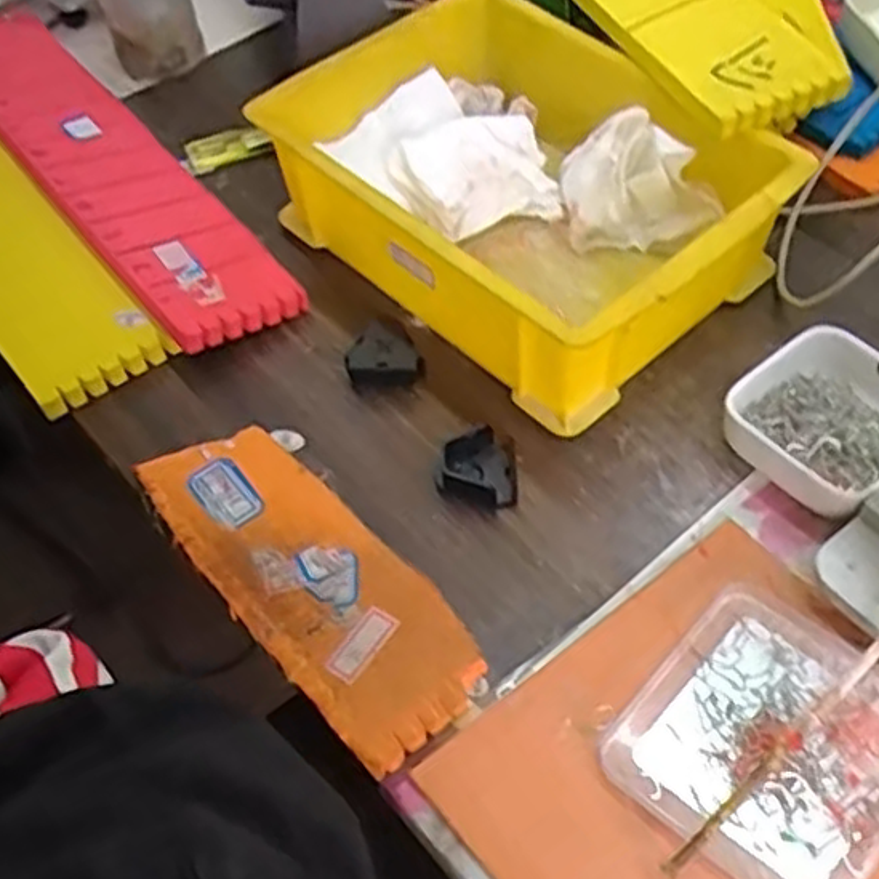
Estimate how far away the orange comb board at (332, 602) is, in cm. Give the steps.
Endpoints: (191, 445), (442, 732)
Real size: about 16.9 cm
Size in the image = sqrt((442 - 191)^2 + (732 - 445)^2) = 381 px
Focal length: about 940 px
Depth = focal length * real size / size in the image = 940 * 16.9 / 381 = 41.7 cm
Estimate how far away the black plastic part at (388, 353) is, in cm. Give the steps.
Endpoints: (344, 358), (422, 359)
Real size: about 4.0 cm
Size in the image = sqrt((422 - 344)^2 + (359 - 358)^2) = 78 px
Depth = focal length * real size / size in the image = 940 * 4.0 / 78 = 48.2 cm
